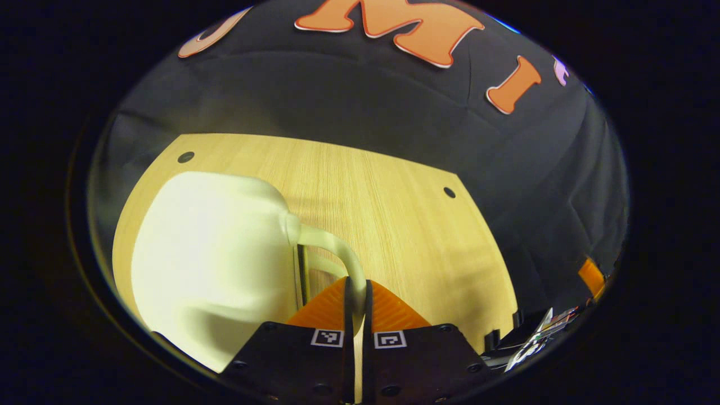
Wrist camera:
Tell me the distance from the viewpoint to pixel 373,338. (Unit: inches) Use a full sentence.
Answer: Measured from the camera, pixel 373,338 is 3 inches away.
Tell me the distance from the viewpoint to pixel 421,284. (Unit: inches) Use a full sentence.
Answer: Measured from the camera, pixel 421,284 is 12 inches away.
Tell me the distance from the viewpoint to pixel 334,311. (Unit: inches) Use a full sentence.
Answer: Measured from the camera, pixel 334,311 is 4 inches away.
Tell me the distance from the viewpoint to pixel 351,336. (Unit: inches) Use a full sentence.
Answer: Measured from the camera, pixel 351,336 is 3 inches away.
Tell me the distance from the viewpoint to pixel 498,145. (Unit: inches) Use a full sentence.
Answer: Measured from the camera, pixel 498,145 is 21 inches away.
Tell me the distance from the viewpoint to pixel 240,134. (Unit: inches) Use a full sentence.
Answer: Measured from the camera, pixel 240,134 is 17 inches away.
